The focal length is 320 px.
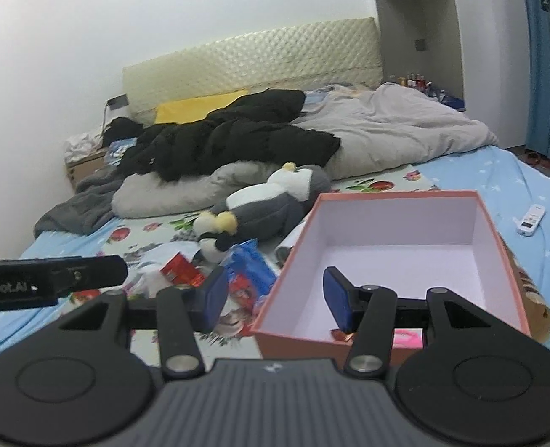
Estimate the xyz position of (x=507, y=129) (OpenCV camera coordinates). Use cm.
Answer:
(172.0, -65.7, 176.0)

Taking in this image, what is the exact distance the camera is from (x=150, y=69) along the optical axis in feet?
6.04

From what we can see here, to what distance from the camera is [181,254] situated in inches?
22.22

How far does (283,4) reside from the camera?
1.75 meters

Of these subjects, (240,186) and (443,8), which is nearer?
(240,186)

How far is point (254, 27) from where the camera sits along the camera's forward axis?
181.4 centimetres

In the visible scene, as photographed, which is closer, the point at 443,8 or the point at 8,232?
the point at 8,232

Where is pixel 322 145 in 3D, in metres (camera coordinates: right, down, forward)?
(0.127, -0.205, 0.799)

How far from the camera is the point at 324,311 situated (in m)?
0.48

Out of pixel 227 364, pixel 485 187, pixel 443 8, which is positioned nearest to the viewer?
pixel 227 364

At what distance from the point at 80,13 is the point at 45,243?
185.8cm

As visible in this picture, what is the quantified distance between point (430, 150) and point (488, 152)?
0.775 feet

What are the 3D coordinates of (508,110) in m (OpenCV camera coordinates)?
(1.698, -0.775, 1.680)

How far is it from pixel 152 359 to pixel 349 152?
0.71 meters

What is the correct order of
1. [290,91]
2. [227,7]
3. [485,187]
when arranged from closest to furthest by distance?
[485,187] → [290,91] → [227,7]

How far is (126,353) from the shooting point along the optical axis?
2.47 inches

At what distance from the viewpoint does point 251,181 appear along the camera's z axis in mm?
854

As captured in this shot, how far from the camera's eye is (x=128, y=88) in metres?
1.91

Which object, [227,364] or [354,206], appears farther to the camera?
[354,206]

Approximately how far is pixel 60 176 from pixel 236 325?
1827 mm

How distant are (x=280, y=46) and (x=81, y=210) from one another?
5.211 feet

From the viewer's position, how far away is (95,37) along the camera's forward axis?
5.619 feet

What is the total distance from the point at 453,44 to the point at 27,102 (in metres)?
2.68
